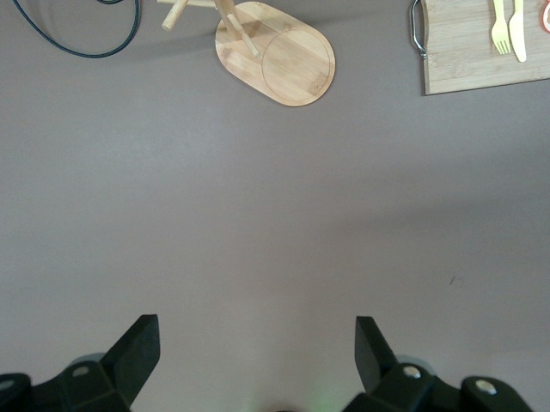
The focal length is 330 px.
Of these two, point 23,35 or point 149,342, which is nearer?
point 149,342

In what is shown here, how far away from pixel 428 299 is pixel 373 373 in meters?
0.61

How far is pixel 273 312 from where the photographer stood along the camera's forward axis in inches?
26.33

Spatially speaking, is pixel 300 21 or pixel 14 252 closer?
pixel 300 21

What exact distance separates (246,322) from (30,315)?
442 mm

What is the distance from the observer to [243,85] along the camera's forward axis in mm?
597

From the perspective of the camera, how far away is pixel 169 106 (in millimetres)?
605

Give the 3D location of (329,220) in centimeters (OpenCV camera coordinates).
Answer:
(9.9, 2.0, 63.6)

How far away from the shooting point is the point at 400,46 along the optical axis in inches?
22.91

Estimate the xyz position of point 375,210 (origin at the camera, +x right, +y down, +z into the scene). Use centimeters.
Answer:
(18.6, 0.2, 63.2)

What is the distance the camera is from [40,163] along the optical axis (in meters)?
0.62

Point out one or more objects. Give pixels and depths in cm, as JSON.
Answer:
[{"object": "rack", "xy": [295, 65], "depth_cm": 58.0}]

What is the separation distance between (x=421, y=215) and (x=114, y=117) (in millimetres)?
602

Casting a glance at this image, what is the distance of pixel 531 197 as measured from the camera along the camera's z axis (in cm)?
62.5

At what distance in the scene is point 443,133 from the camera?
1.990 ft

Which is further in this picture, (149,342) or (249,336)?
(249,336)

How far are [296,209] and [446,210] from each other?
0.934ft

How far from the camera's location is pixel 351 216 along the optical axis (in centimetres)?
63.5
